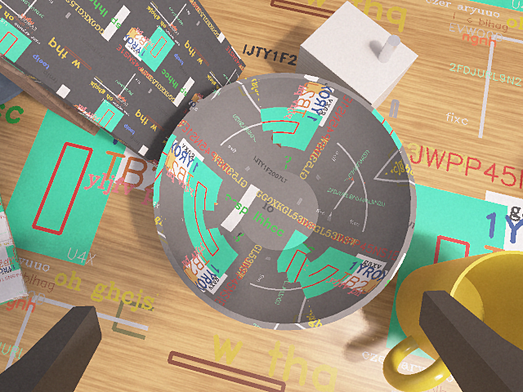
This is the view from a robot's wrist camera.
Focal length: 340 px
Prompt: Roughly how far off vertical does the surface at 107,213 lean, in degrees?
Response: 90°

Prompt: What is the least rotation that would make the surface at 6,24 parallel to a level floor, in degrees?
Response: 53°

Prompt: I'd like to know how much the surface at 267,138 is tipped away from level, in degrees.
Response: 52°

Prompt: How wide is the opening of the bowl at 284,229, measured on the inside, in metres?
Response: 0.168 m

